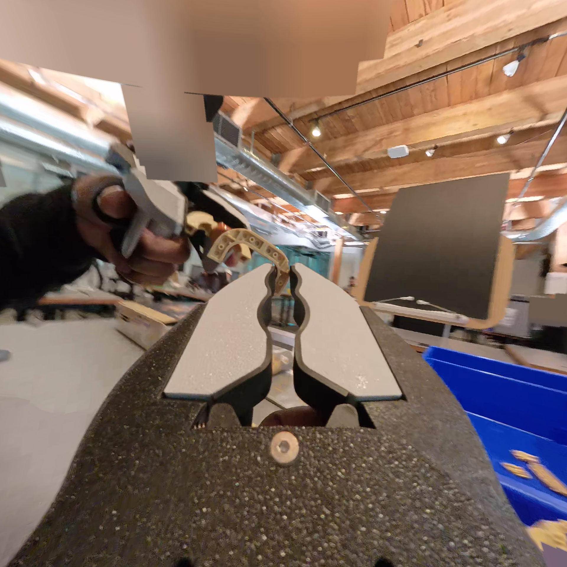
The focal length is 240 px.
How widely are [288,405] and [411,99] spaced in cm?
385.6

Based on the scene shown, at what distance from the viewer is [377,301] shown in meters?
0.67

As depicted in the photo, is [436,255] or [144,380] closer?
[144,380]

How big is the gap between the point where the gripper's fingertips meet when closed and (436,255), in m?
0.62

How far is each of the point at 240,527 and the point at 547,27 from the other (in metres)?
3.71

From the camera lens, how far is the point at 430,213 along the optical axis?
0.69m

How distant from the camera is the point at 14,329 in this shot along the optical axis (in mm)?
548

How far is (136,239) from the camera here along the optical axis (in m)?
0.15

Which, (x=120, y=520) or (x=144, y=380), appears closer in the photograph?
(x=120, y=520)

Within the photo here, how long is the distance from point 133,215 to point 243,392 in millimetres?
157

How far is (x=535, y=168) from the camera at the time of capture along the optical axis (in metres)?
3.06

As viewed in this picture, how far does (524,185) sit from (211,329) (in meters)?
5.29

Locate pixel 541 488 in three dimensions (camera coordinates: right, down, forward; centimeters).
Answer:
(28.2, 22.4, 26.0)

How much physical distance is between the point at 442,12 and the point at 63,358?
329.5cm

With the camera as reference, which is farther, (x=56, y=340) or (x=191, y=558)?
(x=56, y=340)

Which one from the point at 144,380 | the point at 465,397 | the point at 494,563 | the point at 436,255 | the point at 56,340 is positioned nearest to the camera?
the point at 494,563

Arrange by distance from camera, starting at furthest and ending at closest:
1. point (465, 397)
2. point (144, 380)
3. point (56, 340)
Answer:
point (56, 340) → point (465, 397) → point (144, 380)

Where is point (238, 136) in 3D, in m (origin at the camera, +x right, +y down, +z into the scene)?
(-0.567, -1.850, 2.995)

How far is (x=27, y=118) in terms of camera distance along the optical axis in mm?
3276

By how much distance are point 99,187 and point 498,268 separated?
711mm

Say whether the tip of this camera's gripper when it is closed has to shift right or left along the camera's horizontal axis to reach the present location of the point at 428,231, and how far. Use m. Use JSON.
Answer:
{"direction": "right", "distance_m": 0.403}

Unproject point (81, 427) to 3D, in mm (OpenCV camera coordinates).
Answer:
(-224, 160, 264)

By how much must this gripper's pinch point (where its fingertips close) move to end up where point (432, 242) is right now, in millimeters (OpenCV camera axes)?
(402, -100, 497)

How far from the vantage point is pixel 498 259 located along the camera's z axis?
536 mm

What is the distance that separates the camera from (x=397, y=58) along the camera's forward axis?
84.50 inches

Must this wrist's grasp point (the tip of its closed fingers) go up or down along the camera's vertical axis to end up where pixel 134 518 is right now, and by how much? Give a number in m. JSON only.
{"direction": "down", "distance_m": 0.050}

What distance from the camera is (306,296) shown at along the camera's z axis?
10.0 cm
